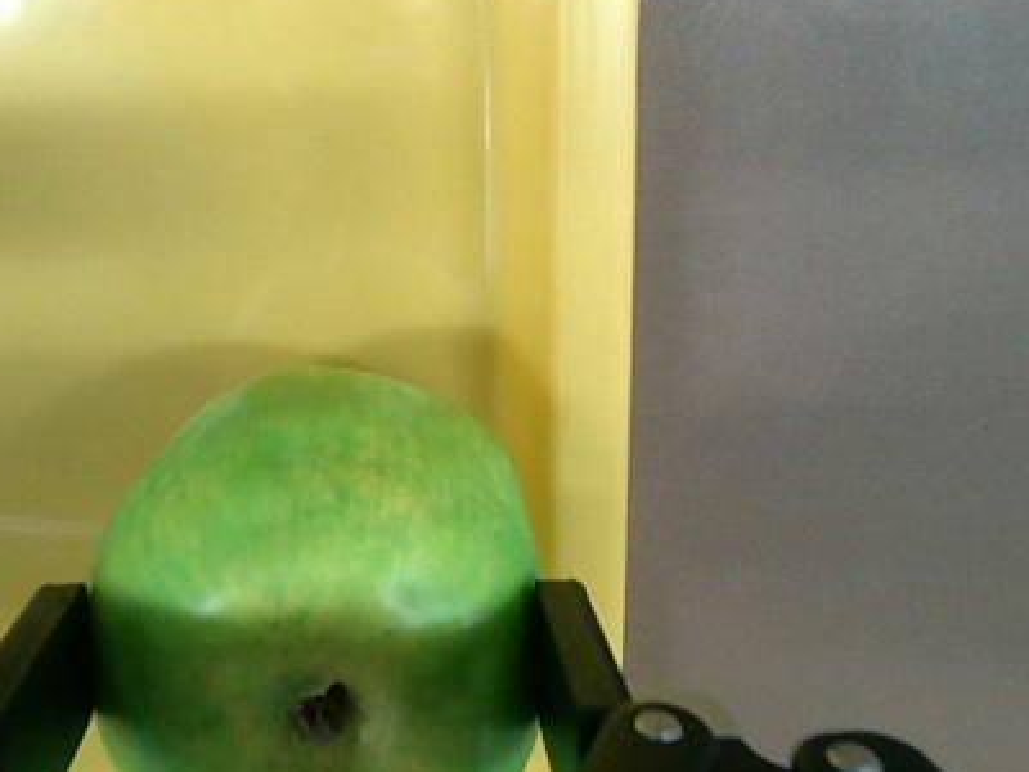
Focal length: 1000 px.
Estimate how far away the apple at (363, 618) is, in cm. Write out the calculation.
Physical size: about 6.3 cm
Edges: (93, 618), (531, 618)
Apparent size = 531 - 93 = 438 px
Depth = focal length * physical size / apparent size = 1000 * 6.3 / 438 = 14.4 cm
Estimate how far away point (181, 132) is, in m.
0.198
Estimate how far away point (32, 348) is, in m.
0.212
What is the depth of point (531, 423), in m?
0.189
